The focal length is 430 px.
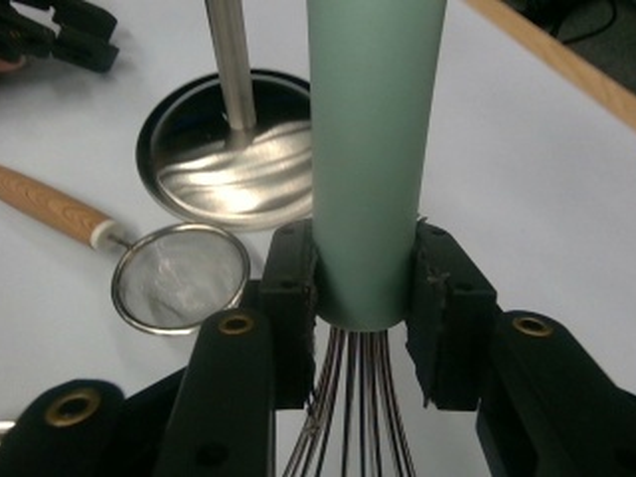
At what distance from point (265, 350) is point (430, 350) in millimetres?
32

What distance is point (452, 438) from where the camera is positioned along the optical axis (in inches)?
8.26

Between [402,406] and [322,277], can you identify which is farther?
[402,406]

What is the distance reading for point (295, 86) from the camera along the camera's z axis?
12.72 inches

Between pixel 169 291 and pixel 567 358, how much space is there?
0.709 feet

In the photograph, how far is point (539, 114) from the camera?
324 mm

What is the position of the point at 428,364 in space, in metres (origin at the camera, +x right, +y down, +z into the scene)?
(0.021, 0.024, 0.082)

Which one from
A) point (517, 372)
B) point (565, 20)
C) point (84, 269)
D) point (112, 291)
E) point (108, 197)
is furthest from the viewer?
point (565, 20)

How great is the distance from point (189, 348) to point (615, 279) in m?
0.248

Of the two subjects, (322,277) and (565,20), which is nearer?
(322,277)

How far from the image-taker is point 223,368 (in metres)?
0.061

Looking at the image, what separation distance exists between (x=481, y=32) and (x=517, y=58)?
0.041 metres

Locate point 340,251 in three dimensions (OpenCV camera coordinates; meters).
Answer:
(0.005, 0.003, 0.089)

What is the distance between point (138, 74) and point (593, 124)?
347 millimetres

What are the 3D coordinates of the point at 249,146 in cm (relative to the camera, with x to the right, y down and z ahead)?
(-4.6, -6.3, 29.3)

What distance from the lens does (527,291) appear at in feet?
0.821

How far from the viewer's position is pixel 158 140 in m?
0.294

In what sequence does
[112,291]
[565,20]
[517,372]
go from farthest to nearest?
1. [565,20]
2. [112,291]
3. [517,372]

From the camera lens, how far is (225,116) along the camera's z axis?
305 millimetres

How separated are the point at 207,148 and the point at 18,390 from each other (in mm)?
175

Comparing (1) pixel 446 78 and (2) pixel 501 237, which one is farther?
(1) pixel 446 78

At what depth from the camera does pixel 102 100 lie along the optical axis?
1.042 ft

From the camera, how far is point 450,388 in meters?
0.079
